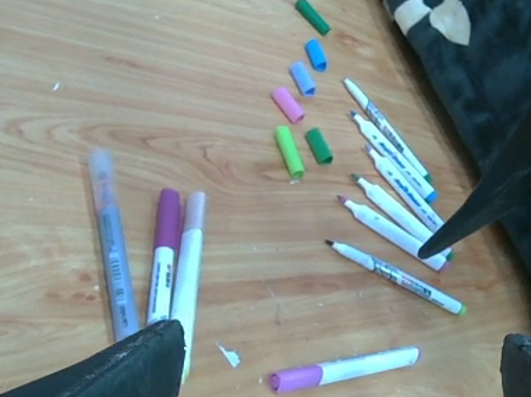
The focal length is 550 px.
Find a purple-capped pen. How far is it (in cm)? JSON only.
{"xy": [169, 202], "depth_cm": 31.4}
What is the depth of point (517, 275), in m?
0.546
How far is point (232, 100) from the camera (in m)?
0.413
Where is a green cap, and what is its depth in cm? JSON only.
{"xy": [283, 135], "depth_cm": 41.3}
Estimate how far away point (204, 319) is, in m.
0.301
